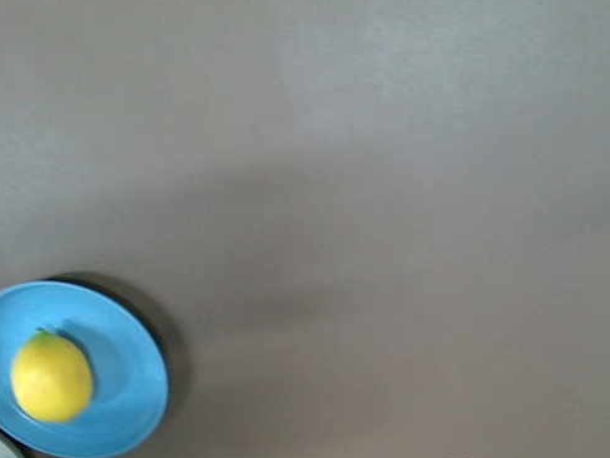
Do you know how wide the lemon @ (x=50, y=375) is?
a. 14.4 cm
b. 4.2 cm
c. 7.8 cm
c. 7.8 cm
